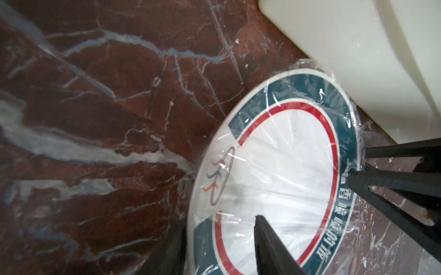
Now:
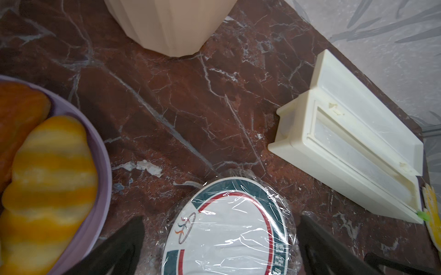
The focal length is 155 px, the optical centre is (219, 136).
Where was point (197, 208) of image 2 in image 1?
moved
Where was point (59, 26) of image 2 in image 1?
out of view
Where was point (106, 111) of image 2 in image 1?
out of view
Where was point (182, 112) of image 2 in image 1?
out of view
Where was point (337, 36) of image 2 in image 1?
out of view
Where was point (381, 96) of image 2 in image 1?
out of view
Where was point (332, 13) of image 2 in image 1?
out of view
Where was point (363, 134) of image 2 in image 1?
out of view
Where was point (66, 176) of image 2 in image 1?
out of view
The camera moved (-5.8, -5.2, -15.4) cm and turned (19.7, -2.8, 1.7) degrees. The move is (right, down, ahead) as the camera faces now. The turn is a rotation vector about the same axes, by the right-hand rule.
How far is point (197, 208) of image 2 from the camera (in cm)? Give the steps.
In image 1: it moved, so can't triangulate
Estimated depth: about 19.4 cm
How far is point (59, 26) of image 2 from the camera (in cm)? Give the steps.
In image 1: out of view, so can't triangulate
Estimated depth: about 18.5 cm
